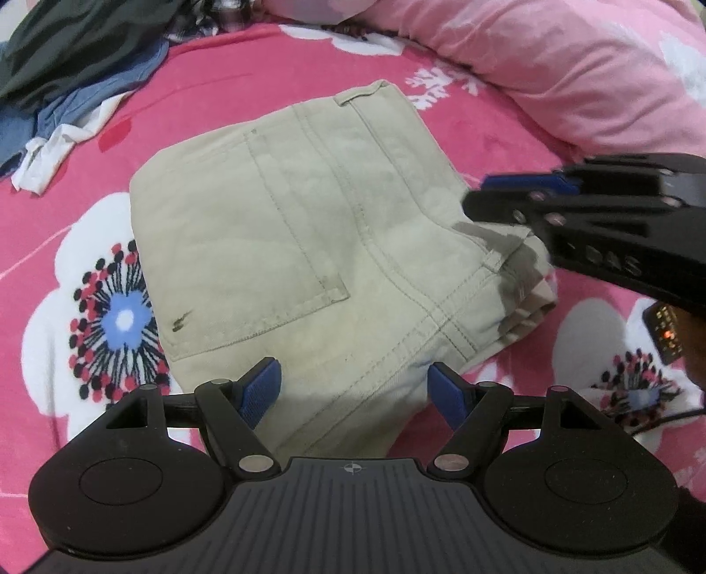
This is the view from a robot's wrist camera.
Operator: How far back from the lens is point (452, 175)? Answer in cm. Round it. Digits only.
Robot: 21
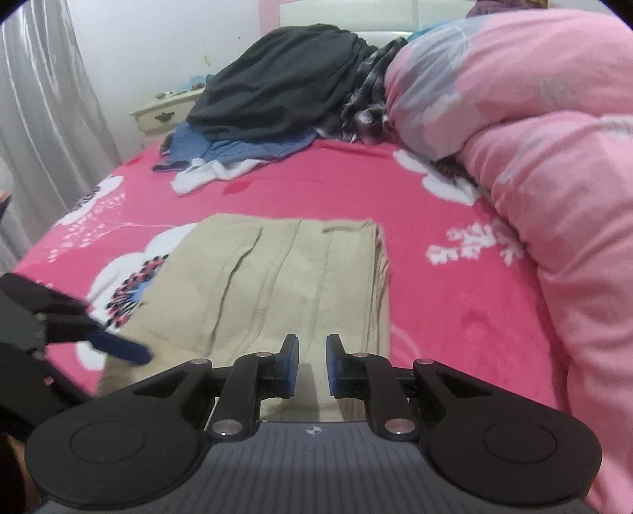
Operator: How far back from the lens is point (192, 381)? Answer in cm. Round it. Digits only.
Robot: 7
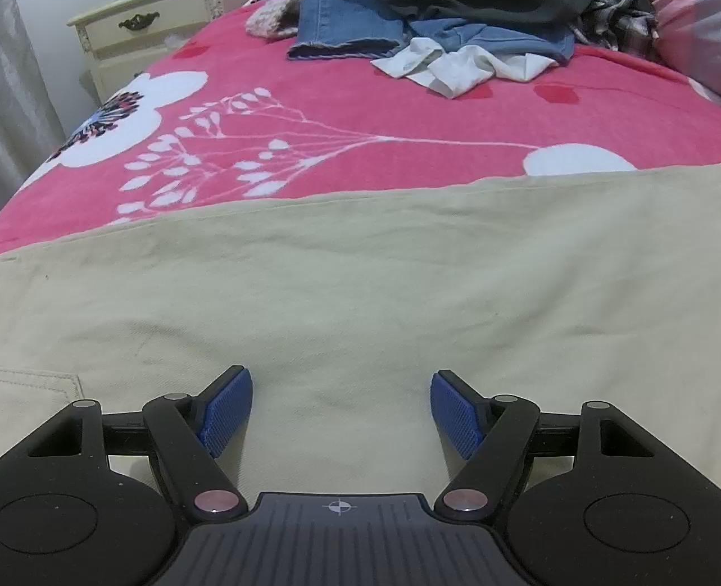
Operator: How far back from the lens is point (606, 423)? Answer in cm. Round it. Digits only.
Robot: 8
